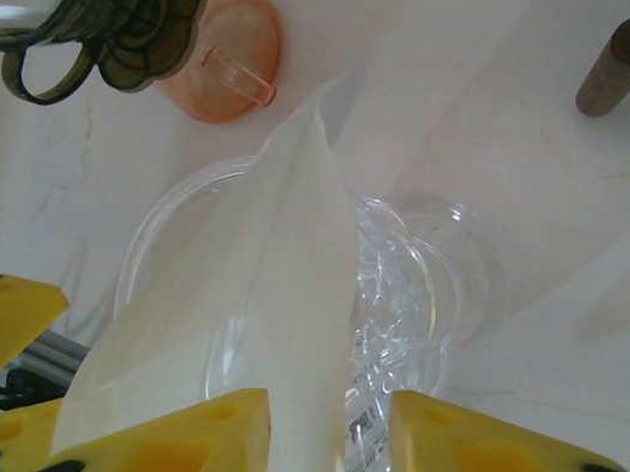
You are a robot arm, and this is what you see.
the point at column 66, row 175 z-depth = 46.0 centimetres
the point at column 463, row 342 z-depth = 28.8 centimetres
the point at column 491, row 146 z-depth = 28.3 centimetres
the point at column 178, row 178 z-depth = 39.5 centimetres
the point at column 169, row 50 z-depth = 27.3 centimetres
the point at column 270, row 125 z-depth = 35.5 centimetres
